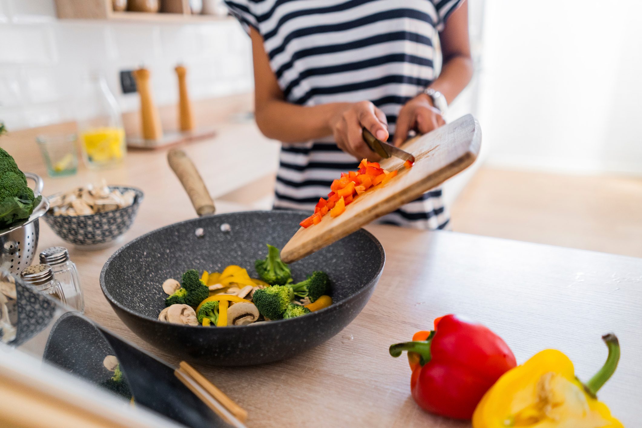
Input: I need the width of the patterned blue and white bowl. Answer in millimeters. No need to be exact. Digits only.
Output: 112
Input: gripper aperture needed for the whole red bell pepper located at (454, 366), in millimeters? No need to be exact. Digits only.
Output: 89
Input: I'm wondering whether the glass jar with lemon slices located at (101, 127) is less wide than 70 millimeters. True or false?
Output: False
Input: Determine the length of the glass jar with lemon slices located at (101, 127). Answer in millimeters. No need to be exact. Digits only.
Output: 207
Input: How long do you think the wooden pepper mill located at (147, 106) is, in millimeters? No need to be exact. Digits only.
Output: 186
Input: closer one? the glass jar with lemon slices located at (101, 127) / the whole red bell pepper located at (454, 366)
Output: whole red bell pepper
Input: Identify the one closer to the camera: the wooden pepper mill located at (147, 106) or the diced pepper pile.
Output: diced pepper pile
